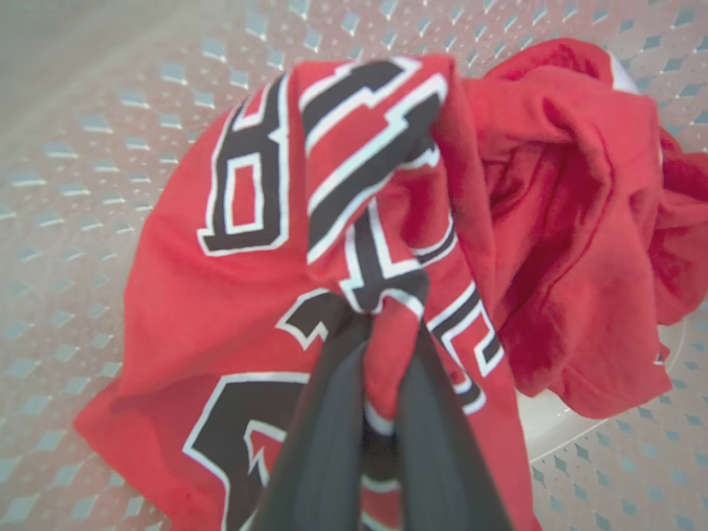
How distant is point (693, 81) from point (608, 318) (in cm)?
9.6

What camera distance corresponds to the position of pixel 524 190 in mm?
121

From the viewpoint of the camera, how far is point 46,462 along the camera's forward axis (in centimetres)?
12.2

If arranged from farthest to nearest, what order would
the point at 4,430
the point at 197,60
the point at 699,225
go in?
the point at 699,225 → the point at 4,430 → the point at 197,60

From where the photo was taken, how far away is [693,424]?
146 mm

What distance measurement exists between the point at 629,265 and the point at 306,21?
0.412 ft

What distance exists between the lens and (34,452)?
11.9 cm

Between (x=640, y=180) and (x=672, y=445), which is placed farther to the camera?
(x=672, y=445)

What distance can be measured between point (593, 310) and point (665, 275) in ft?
0.197

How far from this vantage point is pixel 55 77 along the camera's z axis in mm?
80

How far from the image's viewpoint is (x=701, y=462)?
133 millimetres

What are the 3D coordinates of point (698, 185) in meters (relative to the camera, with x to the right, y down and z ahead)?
(0.144, -0.033, 0.133)

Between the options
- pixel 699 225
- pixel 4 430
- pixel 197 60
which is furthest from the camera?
pixel 699 225

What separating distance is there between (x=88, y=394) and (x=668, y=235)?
0.242 m

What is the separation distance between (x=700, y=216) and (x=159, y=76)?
0.193m

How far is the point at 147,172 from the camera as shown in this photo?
0.411 ft

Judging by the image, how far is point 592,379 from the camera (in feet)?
0.458

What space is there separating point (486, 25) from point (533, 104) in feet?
0.118

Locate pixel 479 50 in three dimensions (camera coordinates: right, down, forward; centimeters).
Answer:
(4.8, -8.4, 13.2)

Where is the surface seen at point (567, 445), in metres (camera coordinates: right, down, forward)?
(0.111, 0.095, 0.179)

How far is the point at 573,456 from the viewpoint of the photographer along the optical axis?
0.172 metres

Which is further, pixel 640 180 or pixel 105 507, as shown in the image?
pixel 105 507
